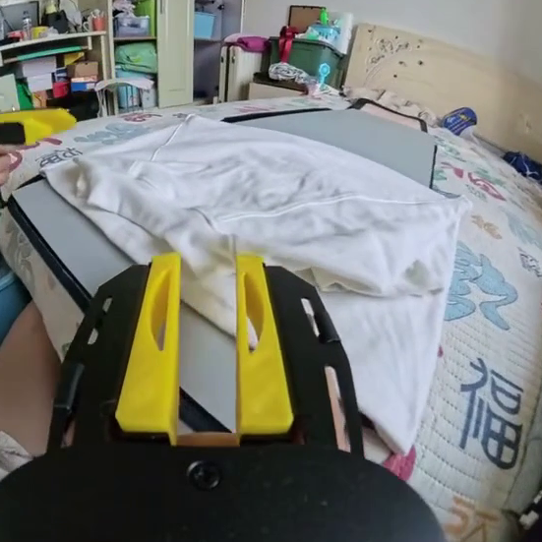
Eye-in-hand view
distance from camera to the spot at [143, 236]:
30 centimetres.
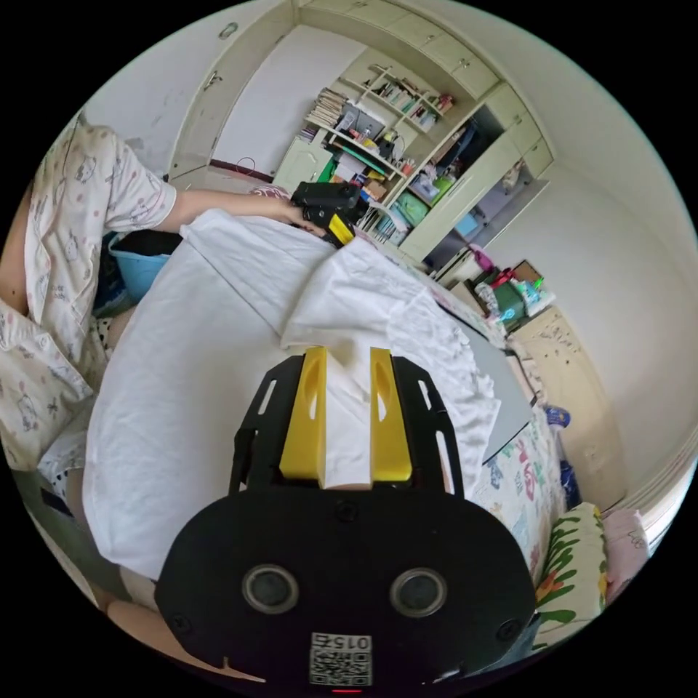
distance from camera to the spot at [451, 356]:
62 centimetres.
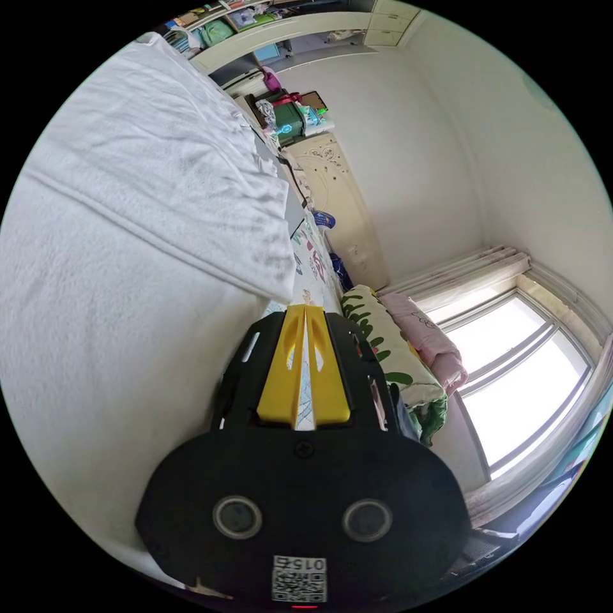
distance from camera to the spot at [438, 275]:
264 centimetres.
